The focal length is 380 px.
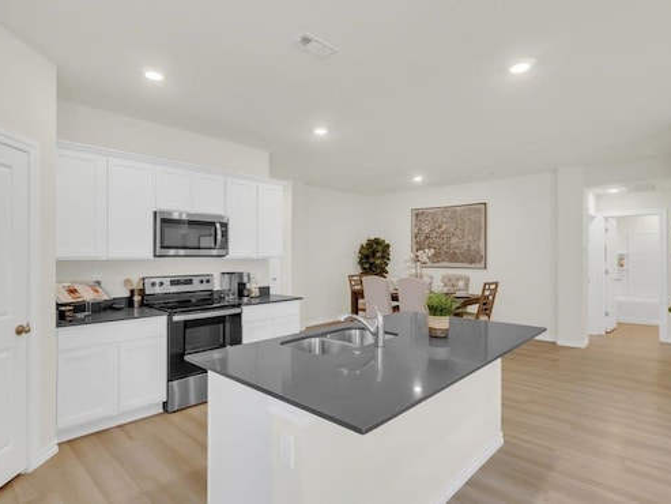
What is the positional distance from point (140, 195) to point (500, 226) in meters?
5.71

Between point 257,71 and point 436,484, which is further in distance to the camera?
point 257,71

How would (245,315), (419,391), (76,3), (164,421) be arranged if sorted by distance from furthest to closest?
(245,315)
(164,421)
(76,3)
(419,391)

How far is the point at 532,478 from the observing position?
8.04 ft

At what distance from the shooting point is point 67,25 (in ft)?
7.07

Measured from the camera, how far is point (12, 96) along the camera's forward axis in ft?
7.51

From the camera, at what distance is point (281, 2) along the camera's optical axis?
6.48ft

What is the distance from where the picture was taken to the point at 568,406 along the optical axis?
11.9 ft

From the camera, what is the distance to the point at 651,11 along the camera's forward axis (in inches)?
83.6

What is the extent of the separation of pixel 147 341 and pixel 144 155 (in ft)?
5.54

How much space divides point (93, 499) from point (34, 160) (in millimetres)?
2151

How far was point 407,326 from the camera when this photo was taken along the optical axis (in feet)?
9.11

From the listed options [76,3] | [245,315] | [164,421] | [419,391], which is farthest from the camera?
[245,315]

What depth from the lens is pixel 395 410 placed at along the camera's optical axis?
4.34ft

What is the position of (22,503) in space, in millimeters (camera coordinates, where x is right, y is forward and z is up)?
(-1796, 2093, -1438)

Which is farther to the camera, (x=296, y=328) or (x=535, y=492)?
(x=296, y=328)

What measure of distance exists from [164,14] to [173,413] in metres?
3.07

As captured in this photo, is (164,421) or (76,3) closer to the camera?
(76,3)

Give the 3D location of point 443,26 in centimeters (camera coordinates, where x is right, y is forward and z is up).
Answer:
(62, 222, 130)

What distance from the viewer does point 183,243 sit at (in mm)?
3651

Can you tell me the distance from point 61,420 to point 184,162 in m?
2.47

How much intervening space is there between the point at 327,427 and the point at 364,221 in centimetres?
713

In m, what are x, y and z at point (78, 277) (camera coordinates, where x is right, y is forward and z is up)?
(-2.28, 3.25, -0.22)
